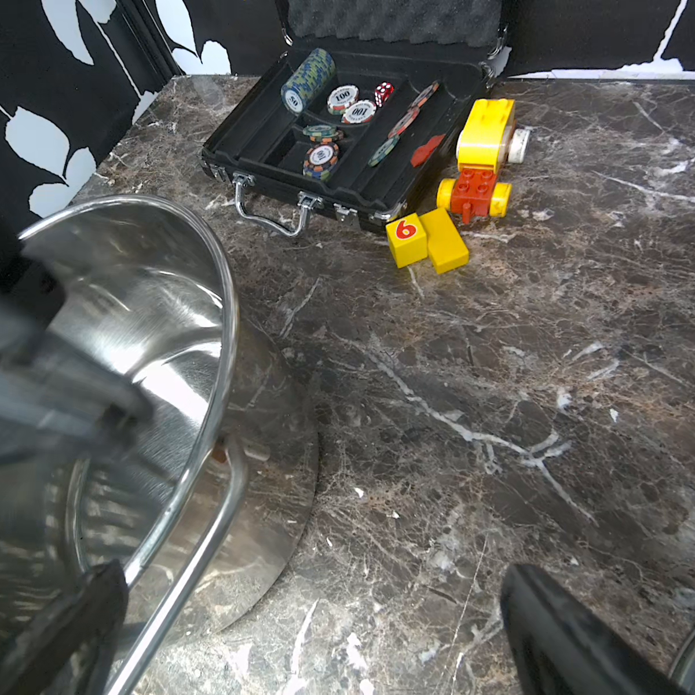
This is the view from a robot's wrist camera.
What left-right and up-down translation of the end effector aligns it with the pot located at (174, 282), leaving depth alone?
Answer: The offset is 10.3 centimeters left and 0.4 centimeters up.
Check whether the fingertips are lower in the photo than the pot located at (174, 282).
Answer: Yes.
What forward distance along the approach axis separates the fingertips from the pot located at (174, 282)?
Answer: 22.2 centimeters or so.
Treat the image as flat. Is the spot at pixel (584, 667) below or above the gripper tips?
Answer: In the image, the spot at pixel (584, 667) is below the gripper tips.
